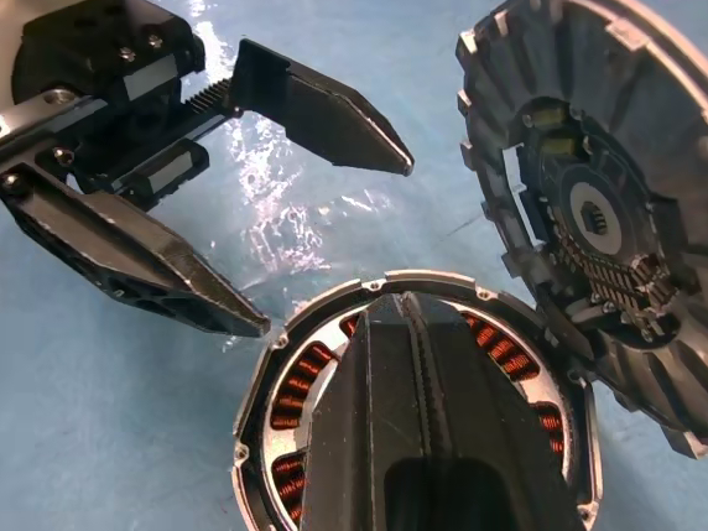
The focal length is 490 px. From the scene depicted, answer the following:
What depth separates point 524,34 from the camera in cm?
8.7

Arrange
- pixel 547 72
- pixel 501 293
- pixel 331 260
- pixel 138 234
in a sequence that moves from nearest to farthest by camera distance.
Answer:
pixel 547 72, pixel 138 234, pixel 501 293, pixel 331 260

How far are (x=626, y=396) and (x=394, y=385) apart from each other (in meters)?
0.066

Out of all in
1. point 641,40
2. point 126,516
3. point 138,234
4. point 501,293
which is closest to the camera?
point 641,40

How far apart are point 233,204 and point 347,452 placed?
0.652 ft

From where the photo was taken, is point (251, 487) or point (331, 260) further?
point (331, 260)

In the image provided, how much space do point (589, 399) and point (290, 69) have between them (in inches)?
5.18

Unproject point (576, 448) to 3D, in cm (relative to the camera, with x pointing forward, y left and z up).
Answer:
(12.4, -5.6, -4.6)

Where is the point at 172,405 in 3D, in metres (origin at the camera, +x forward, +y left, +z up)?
(0.176, 0.066, -0.051)

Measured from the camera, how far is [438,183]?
0.753 ft

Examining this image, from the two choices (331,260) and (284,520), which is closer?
(284,520)

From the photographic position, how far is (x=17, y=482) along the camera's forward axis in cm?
16.6

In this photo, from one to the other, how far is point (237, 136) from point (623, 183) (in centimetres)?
23.4

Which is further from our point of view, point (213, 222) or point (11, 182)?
point (213, 222)

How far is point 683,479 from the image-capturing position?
0.462 ft

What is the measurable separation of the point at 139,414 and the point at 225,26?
311mm

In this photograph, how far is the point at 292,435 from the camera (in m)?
0.130

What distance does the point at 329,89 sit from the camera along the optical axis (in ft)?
0.507

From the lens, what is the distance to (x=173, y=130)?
165 mm

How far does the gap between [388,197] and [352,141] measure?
0.073 meters

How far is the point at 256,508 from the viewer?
0.394ft

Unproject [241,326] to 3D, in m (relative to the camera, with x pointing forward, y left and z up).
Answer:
(0.111, 0.025, -0.014)

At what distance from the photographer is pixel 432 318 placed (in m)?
0.084
